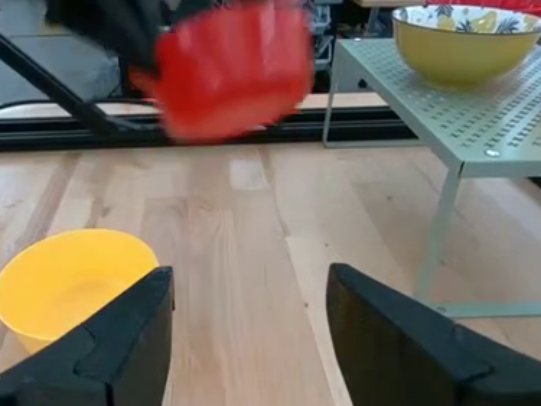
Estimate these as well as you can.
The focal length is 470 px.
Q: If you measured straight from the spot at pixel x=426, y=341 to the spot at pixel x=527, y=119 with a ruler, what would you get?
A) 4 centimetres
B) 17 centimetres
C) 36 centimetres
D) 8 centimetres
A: C
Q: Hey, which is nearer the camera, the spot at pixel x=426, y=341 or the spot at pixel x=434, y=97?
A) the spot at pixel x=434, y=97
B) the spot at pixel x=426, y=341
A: B
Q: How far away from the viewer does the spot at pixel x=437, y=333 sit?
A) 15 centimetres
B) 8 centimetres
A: B
